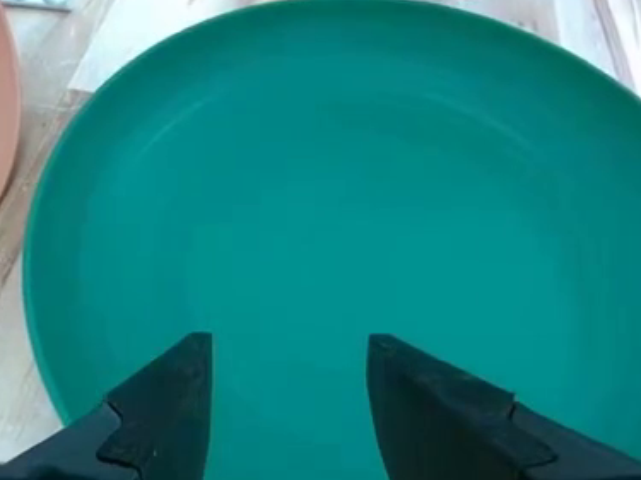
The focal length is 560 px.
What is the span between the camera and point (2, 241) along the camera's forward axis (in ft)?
0.74

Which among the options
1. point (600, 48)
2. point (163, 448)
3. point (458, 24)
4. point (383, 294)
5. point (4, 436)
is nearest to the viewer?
point (163, 448)

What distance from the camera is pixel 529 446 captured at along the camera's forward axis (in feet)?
0.21

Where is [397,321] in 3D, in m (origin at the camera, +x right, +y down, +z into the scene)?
(0.029, 0.032, 0.224)

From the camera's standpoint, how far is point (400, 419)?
87mm

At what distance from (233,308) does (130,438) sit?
0.514ft

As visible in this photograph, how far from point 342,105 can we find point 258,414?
15.5 cm

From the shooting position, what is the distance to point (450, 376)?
0.09 metres

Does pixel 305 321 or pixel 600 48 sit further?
pixel 600 48

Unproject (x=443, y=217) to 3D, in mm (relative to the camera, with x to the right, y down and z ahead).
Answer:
(53, -10, 257)

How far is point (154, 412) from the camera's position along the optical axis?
0.07 metres

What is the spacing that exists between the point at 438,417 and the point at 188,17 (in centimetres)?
31.7

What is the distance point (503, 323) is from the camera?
228 mm

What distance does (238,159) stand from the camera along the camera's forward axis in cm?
25.4

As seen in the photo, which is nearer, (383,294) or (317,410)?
(317,410)

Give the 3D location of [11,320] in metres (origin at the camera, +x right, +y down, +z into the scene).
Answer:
(-0.125, 0.032, 0.208)

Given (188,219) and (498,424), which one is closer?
(498,424)

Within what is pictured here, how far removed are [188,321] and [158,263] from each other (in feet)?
0.10

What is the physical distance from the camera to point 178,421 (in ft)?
0.23

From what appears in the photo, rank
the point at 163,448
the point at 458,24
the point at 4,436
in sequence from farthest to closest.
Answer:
the point at 458,24
the point at 4,436
the point at 163,448

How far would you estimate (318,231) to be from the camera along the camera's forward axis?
0.24 meters

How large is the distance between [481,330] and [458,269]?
0.03m

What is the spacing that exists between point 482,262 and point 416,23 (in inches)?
4.77
